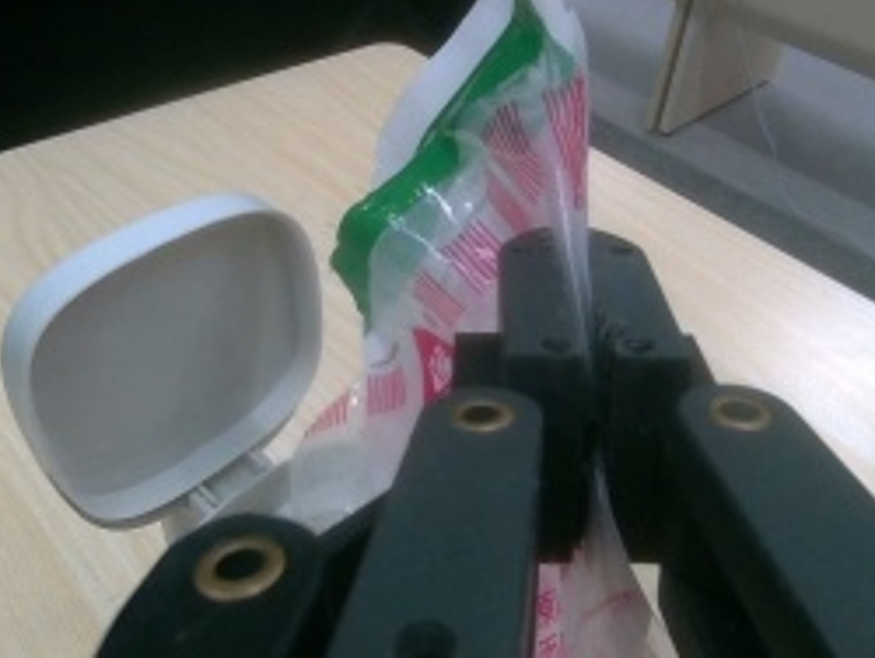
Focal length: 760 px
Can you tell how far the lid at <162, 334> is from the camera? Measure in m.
0.176 m
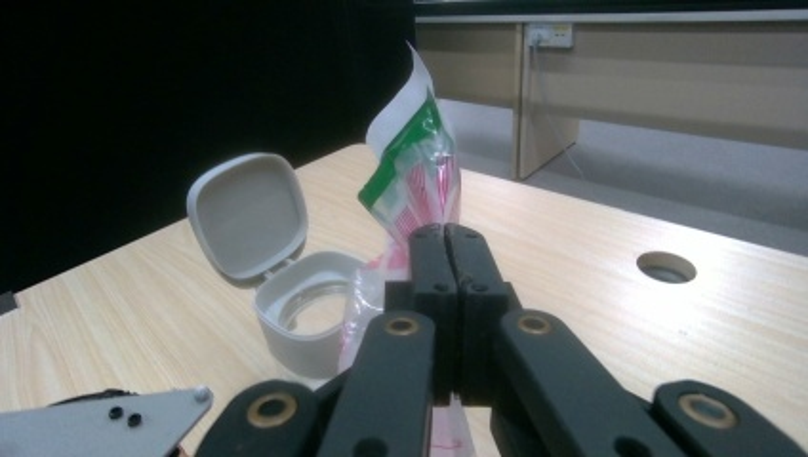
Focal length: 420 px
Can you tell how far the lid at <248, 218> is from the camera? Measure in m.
0.270 m
